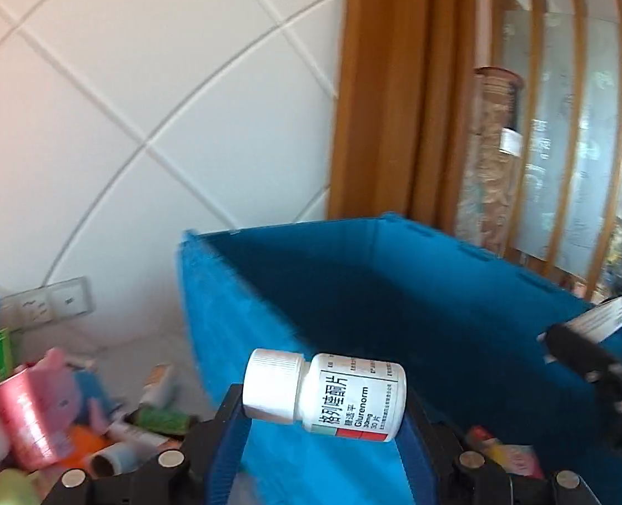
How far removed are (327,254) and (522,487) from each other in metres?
0.563

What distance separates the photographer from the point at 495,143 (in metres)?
1.004

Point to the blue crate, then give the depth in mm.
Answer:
(375, 292), 654 mm

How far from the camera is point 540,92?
1.013m

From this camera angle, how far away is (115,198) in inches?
23.58

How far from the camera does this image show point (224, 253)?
1.696 ft

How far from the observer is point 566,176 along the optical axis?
3.261ft

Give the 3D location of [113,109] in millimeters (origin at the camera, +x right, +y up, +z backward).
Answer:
(-373, 288, -538)

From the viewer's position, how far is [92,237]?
1.940 ft

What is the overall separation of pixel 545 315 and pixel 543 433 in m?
0.169

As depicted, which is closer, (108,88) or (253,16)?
(108,88)

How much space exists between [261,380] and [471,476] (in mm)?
71

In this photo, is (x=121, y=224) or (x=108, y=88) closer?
(x=108, y=88)

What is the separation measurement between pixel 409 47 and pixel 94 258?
82.9cm

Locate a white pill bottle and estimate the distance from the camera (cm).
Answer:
(326, 393), 9.8 cm

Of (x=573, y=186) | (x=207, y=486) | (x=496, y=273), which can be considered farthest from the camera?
(x=573, y=186)

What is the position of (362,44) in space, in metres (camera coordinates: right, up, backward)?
(0.109, 0.473, -0.661)

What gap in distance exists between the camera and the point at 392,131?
755mm

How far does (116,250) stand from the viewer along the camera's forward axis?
630 millimetres
